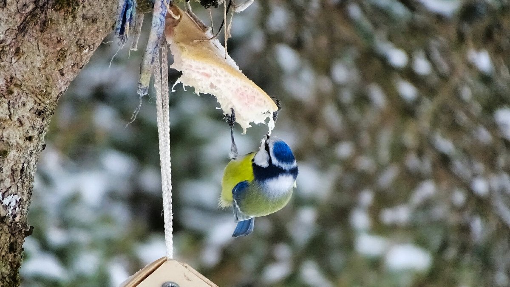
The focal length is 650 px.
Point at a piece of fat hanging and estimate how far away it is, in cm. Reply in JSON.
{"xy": [214, 70], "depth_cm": 51.0}
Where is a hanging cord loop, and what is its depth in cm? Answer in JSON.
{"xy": [164, 141], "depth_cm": 51.3}
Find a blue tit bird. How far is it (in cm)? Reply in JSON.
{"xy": [257, 180], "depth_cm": 67.7}
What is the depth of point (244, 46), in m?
0.85
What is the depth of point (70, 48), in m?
0.48
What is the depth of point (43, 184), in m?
0.74
